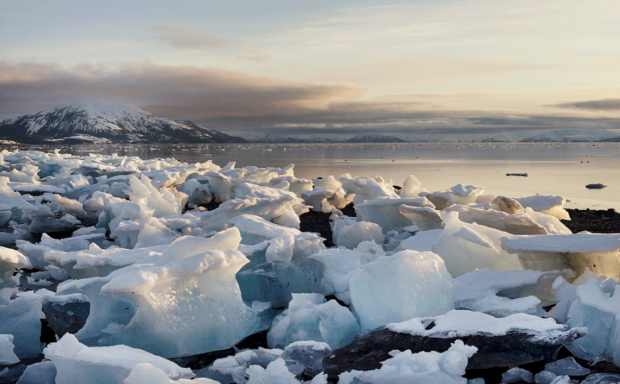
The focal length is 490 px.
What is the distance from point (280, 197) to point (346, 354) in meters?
4.29

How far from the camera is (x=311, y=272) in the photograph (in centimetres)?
474

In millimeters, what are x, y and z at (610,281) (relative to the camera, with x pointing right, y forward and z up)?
(2169, 3569, -646)

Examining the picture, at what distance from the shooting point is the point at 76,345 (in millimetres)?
2777

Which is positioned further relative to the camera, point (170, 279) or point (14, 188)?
point (14, 188)

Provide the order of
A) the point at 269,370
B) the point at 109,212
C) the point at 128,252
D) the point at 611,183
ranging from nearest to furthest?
the point at 269,370 → the point at 128,252 → the point at 109,212 → the point at 611,183

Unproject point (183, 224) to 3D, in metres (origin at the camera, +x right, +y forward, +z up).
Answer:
(-1.73, 6.75, -0.44)

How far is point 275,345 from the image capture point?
3.69m

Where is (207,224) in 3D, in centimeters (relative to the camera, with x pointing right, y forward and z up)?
(-139, 670, -43)

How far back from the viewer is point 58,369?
285 cm

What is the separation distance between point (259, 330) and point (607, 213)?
9085mm

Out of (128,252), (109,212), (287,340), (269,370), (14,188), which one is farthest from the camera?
(14,188)

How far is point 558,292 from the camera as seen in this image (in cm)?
377

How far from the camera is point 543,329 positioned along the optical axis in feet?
10.2

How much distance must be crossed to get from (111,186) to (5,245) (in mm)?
4155

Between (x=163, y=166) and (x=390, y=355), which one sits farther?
(x=163, y=166)

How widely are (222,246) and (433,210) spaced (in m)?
3.08

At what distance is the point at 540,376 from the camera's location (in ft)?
9.65

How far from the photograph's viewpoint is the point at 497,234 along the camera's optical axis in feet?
15.5

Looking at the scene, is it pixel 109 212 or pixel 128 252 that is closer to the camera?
pixel 128 252

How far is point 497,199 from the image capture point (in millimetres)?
6747

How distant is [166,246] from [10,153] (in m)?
23.0

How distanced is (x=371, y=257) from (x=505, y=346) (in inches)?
79.1
